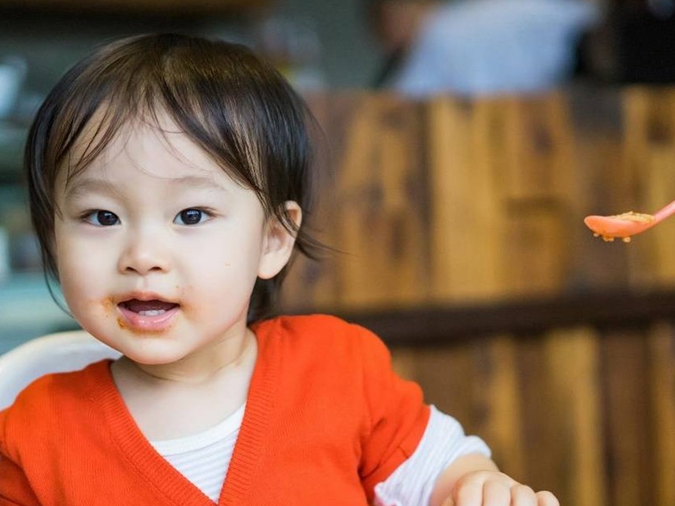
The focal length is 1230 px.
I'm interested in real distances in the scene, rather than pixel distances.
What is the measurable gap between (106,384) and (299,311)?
1126 millimetres

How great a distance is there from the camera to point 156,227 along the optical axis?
88cm

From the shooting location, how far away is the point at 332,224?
7.08 feet

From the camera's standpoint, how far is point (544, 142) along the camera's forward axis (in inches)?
92.3

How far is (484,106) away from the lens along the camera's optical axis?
2302 millimetres

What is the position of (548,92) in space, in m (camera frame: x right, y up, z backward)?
(0.40, 0.31, -2.35)

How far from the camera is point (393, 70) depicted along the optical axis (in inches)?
118

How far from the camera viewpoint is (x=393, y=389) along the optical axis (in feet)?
3.36

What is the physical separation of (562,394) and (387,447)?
4.58 feet

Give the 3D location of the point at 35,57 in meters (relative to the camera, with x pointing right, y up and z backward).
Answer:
(-0.84, 0.55, -3.50)

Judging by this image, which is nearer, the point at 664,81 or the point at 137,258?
the point at 137,258

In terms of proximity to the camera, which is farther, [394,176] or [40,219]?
[394,176]

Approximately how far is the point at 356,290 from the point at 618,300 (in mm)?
536

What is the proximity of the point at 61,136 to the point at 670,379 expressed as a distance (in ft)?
5.75

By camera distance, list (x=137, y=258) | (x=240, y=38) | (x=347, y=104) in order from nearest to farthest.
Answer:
(x=137, y=258) < (x=347, y=104) < (x=240, y=38)

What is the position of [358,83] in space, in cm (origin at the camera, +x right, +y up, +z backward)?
(7, 55, -399)

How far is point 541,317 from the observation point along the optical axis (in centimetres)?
231

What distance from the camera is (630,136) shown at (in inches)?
94.2

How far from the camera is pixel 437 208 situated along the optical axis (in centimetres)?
227

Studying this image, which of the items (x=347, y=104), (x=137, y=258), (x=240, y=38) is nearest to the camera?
(x=137, y=258)

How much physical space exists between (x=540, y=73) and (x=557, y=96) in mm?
265

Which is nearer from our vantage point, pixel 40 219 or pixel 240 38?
pixel 40 219

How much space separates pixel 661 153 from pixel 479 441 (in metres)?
1.50
